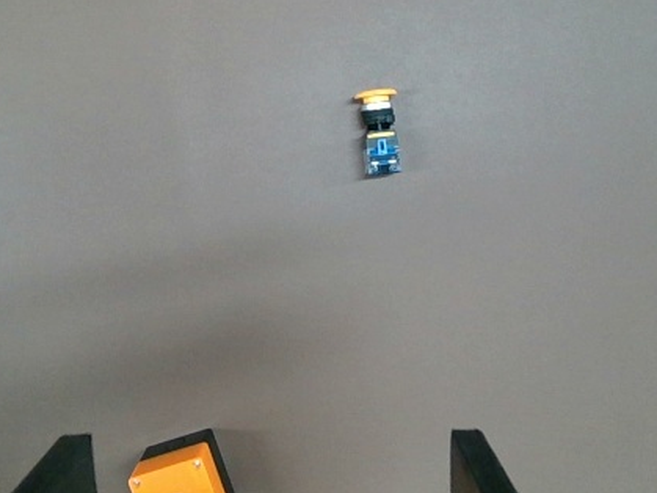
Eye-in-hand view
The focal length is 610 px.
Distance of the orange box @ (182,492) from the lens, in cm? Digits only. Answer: 55.8
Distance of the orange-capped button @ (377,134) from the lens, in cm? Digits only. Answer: 54.5
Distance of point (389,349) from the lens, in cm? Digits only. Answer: 60.8
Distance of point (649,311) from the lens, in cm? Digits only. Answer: 61.0
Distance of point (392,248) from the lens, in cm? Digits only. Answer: 59.4
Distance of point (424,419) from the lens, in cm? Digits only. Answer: 62.0
